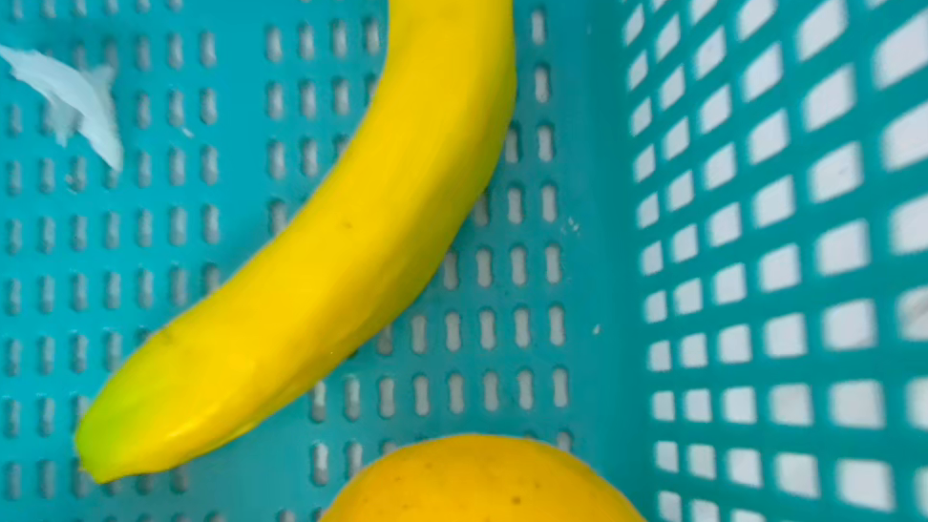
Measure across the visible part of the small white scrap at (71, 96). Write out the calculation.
Physical size ≈ 2.1 cm
Edge pixels: (47, 114), (112, 68)
Apparent size = √((112 - 47)² + (114 - 68)²) = 80 px
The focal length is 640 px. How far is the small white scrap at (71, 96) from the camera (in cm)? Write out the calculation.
Depth = focal length · physical size / apparent size = 640 · 2.1 / 80 = 16.8 cm
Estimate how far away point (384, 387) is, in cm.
16.6
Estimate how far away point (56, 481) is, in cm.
16.7
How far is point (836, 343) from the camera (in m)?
0.095
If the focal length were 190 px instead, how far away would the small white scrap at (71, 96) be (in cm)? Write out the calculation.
Depth = focal length · physical size / apparent size = 190 · 2.1 / 80 = 5.0 cm
